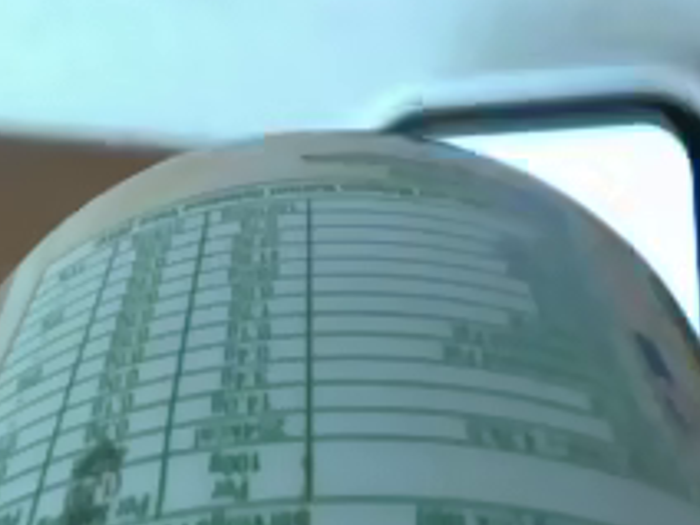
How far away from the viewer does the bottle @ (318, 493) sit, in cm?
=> 5 cm.
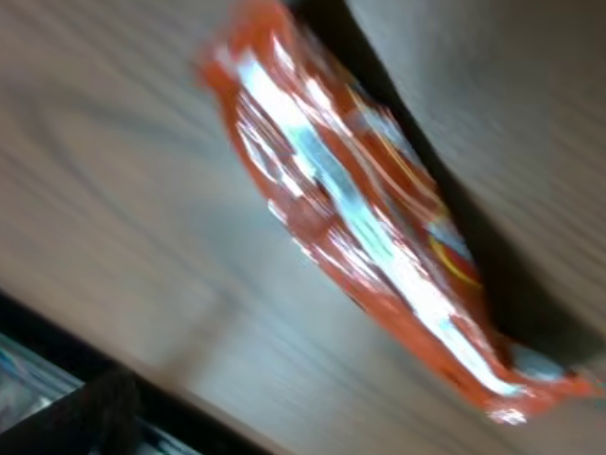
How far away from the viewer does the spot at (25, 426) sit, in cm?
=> 8 cm.
